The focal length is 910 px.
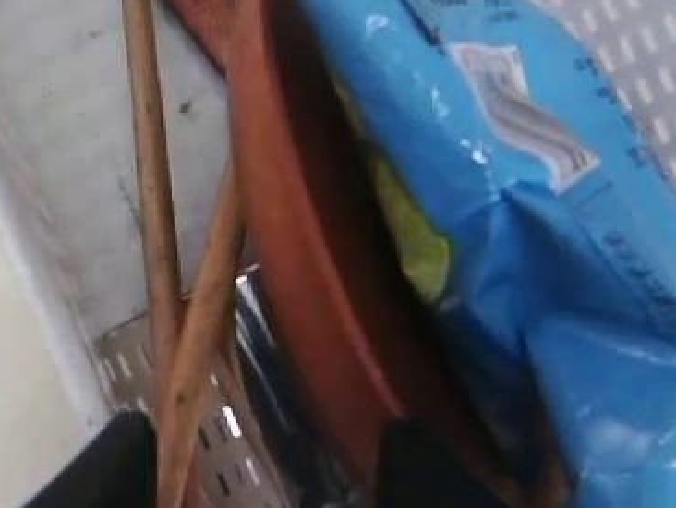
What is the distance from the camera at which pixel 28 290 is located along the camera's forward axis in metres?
0.22

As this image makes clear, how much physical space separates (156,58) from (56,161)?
3.6 centimetres

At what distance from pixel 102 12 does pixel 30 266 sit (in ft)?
0.22

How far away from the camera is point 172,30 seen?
229 millimetres

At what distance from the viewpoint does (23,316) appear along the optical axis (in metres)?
0.22

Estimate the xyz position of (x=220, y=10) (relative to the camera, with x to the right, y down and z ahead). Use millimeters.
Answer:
(-28, -59, 219)

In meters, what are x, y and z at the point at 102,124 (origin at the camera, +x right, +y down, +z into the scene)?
(-0.059, -0.033, 0.224)

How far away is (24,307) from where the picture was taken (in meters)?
0.22

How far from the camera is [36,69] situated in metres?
0.22

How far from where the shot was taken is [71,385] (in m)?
0.22

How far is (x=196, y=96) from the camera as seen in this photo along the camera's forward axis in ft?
0.75

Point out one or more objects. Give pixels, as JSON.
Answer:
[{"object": "brown chopsticks", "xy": [150, 180]}, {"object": "blue snack packet", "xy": [527, 217]}, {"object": "reddish-brown plate", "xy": [296, 217]}]

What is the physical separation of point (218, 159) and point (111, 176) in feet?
0.09

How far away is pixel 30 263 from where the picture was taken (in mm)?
216

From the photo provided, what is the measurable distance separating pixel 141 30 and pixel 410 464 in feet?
0.49
